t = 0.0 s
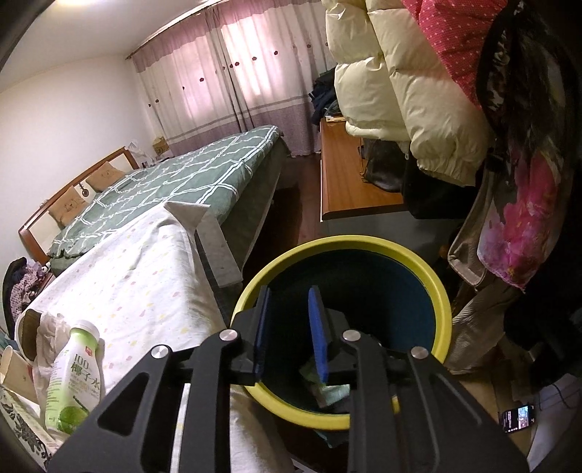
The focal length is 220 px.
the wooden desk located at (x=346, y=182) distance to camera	690 mm
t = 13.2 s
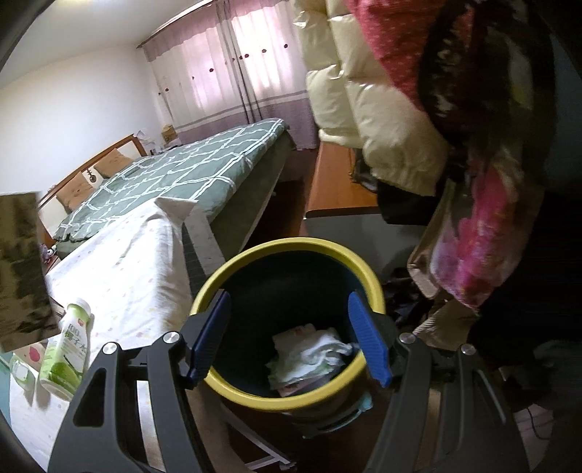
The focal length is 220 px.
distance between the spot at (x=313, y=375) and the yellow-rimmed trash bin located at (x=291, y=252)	210 mm
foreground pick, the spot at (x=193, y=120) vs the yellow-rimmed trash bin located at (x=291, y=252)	the yellow-rimmed trash bin located at (x=291, y=252)
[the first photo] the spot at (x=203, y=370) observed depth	57 mm
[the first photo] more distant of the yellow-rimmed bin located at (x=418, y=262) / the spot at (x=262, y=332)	the yellow-rimmed bin located at (x=418, y=262)
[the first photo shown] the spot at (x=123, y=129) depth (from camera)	2246 mm
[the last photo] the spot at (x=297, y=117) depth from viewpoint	2456 mm
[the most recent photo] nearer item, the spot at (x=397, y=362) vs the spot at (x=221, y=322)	the spot at (x=397, y=362)
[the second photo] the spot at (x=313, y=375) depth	318 mm
